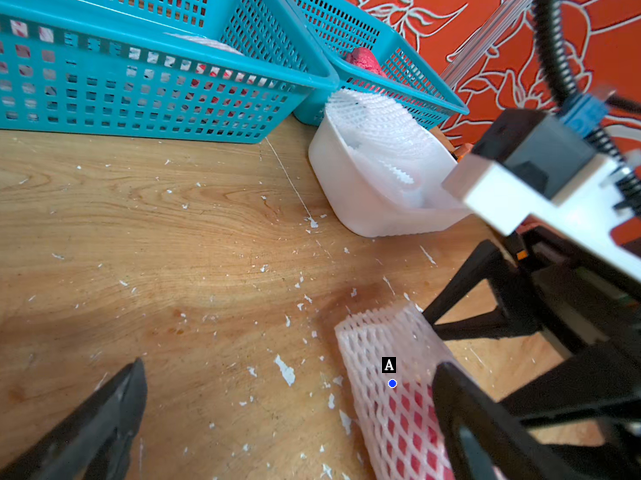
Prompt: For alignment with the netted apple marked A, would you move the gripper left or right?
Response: right

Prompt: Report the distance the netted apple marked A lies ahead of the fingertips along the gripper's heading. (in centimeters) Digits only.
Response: 6.0

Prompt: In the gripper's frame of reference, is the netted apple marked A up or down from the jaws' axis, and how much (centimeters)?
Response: down: 9.1

